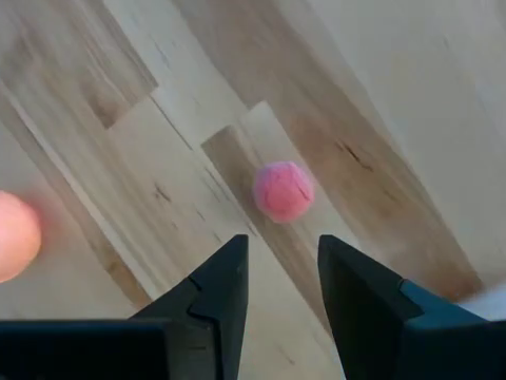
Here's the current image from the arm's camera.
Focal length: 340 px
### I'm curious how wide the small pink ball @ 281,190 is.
3.2 cm or so.

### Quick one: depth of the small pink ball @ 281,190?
17.3 cm.

